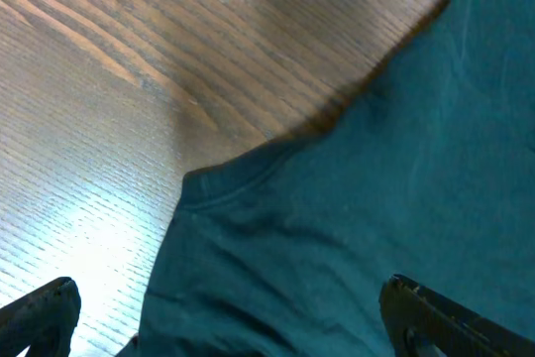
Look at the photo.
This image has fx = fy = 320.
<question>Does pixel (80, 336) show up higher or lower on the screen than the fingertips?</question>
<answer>Lower.</answer>
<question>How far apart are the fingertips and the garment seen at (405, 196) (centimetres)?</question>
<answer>20.7 cm.</answer>
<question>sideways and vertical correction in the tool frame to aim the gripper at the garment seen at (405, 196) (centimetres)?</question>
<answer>13.6 cm right / 5.0 cm down.</answer>
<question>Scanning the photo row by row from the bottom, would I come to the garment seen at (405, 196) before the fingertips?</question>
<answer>No.</answer>
